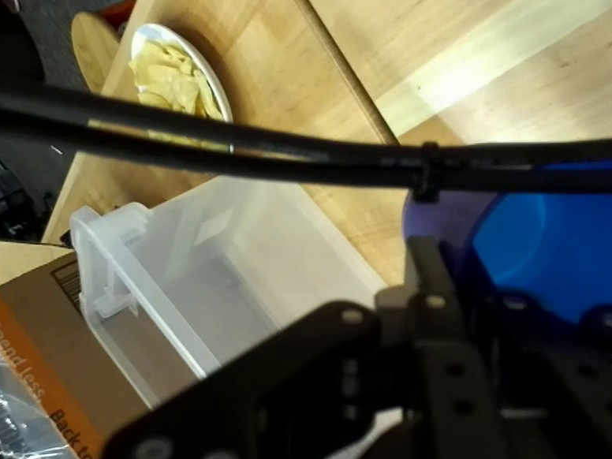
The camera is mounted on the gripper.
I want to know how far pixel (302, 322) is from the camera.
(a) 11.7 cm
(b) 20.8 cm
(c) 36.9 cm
a
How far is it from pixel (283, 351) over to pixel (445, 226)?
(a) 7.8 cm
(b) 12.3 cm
a
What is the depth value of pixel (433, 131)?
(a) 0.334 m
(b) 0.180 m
a
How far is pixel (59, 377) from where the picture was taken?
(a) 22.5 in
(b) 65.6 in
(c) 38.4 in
a
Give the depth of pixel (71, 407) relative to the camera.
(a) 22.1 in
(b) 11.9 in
a
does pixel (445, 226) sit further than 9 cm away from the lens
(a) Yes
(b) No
a
